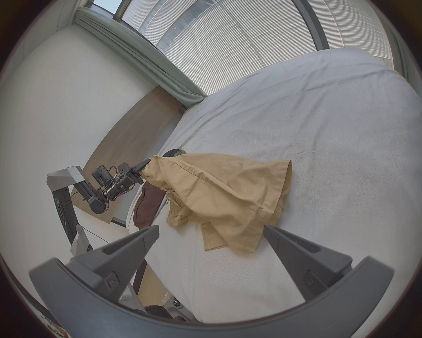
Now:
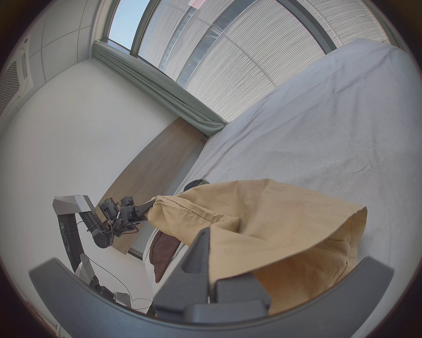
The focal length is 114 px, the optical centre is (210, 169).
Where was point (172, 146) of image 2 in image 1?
[150, 116]
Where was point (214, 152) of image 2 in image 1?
[191, 124]
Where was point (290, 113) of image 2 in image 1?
[262, 99]
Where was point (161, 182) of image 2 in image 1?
[139, 152]
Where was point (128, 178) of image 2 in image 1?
[106, 148]
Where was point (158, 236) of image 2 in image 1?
[141, 199]
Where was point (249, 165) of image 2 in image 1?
[219, 139]
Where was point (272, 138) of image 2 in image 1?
[241, 118]
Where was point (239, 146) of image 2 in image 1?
[214, 121]
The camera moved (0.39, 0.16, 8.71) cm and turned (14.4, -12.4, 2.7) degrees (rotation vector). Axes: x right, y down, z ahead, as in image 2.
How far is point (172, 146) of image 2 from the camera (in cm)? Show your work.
In image 1: (150, 116)
Lens distortion: too large to triangulate
Estimated depth ≈ 115.5 cm
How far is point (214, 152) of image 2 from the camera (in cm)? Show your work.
In image 1: (191, 124)
Lens distortion: small
Corrected for the turn = (191, 124) rotated by (-14.4, 12.4, -2.7) degrees = (215, 155)
Parallax in y = 155 - 152 = 3 px, too small to triangulate
Estimated depth ≈ 83.0 cm
